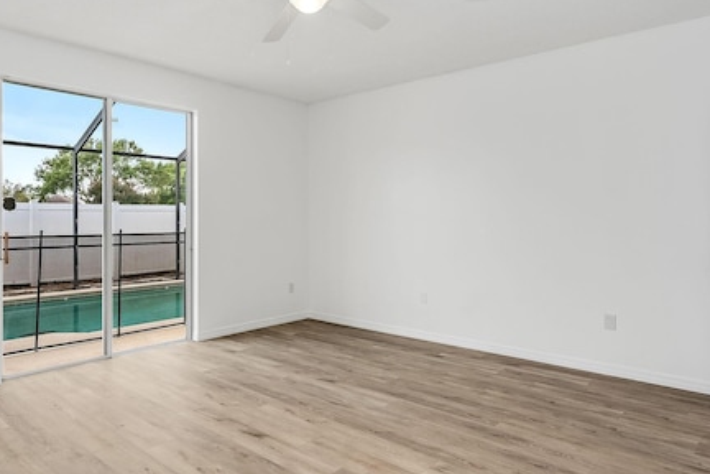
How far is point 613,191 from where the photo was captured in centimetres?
429

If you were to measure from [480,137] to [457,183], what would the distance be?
1.65ft

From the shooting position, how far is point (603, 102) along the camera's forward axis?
4297 millimetres

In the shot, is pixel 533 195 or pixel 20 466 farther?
pixel 533 195

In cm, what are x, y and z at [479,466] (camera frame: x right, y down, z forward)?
(63, 119, 272)

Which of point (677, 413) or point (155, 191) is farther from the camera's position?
point (155, 191)

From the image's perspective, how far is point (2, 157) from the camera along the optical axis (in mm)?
3570

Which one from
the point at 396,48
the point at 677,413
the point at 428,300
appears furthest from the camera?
the point at 428,300

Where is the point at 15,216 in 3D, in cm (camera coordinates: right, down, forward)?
(-285, -17, 378)

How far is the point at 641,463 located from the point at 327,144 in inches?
174

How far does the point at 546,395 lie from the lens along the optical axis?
12.5 ft

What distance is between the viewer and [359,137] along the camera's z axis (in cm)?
583

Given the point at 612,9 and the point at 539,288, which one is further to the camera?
the point at 539,288

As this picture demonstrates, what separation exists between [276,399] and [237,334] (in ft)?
6.50

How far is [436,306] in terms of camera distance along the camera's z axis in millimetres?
5294

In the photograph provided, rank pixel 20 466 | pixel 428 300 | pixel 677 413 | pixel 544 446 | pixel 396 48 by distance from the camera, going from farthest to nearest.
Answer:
pixel 428 300, pixel 396 48, pixel 677 413, pixel 544 446, pixel 20 466

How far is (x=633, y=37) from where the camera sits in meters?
4.14

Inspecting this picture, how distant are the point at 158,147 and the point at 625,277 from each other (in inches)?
173

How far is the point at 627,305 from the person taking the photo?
4.27 meters

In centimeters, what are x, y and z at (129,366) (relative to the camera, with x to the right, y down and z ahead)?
(-198, 113, 413)

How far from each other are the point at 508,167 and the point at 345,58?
1.84m

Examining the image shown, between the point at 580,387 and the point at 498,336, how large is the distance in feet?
3.21

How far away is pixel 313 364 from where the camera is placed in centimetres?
438
